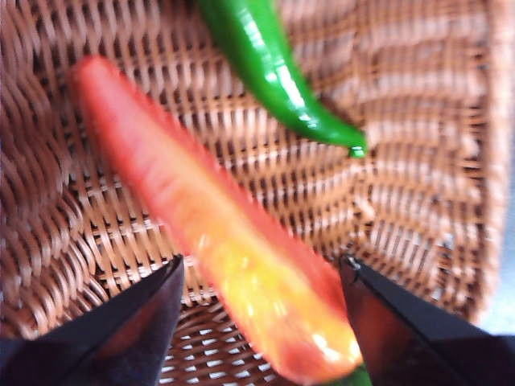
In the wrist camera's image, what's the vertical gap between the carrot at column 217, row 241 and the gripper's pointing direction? 1.5 centimetres up.
